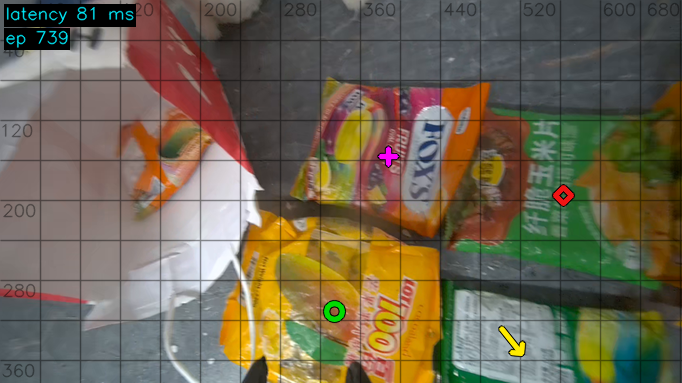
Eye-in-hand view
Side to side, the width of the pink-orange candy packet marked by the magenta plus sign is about 0.144 metres.
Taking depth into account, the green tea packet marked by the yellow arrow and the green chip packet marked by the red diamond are 0.117 metres apart.
